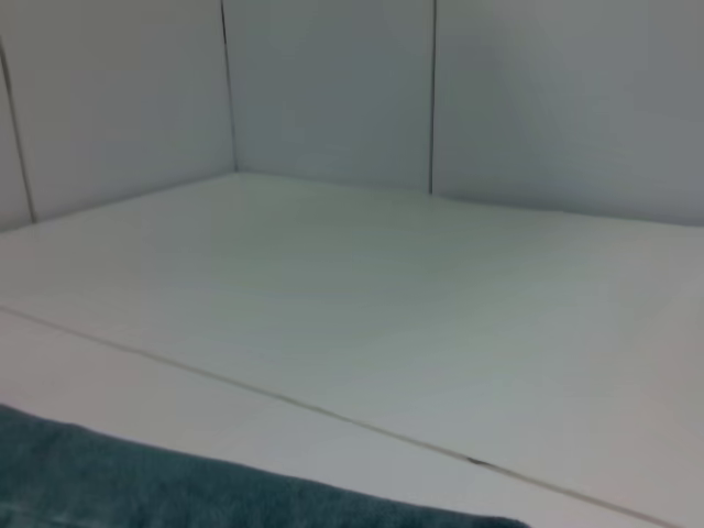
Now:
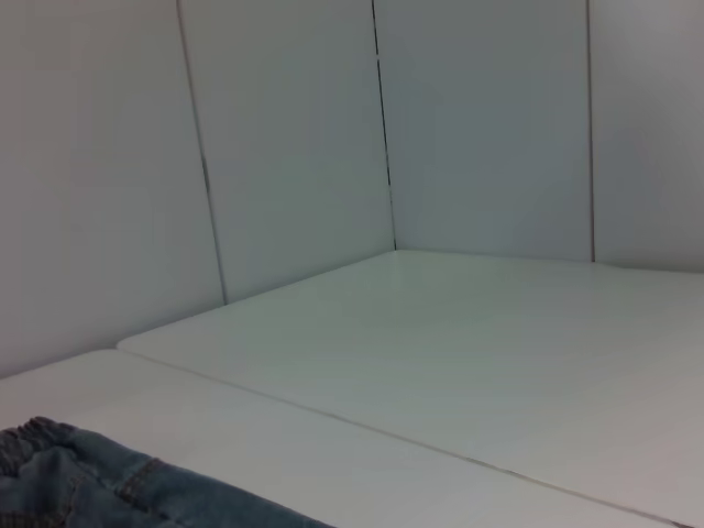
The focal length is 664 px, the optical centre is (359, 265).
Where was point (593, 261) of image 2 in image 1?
[430, 192]
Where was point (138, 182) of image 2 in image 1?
out of view
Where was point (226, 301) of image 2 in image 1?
[33, 220]
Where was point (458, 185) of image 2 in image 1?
[301, 106]
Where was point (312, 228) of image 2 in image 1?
[139, 143]
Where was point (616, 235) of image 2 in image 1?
[453, 168]
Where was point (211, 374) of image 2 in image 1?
[2, 304]
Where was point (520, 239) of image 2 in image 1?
[363, 167]
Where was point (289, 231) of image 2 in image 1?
[111, 145]
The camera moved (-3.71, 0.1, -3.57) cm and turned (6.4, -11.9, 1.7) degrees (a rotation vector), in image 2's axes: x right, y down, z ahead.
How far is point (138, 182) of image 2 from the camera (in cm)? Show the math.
Same point in image 1: out of view, so can't triangulate
Estimated depth: about 83.2 cm
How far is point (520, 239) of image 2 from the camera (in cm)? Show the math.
Same point in image 1: (363, 167)
Lens distortion: small
Without the rotation = (363, 167) rotated by (-6.4, 11.9, -1.7) degrees = (501, 239)
Shift in x = 501 - 520 = -19 px
Pixels from centre = 501 - 359 = 142 px
Depth = (focal length * move right - pixels from centre * move ahead) / shift = (664 * (-3.71) - 142 * (-3.57)) / (-19) = (-2463.44 - (-506.94)) / (-19) = -1956.5 / (-19) = 103.0 cm
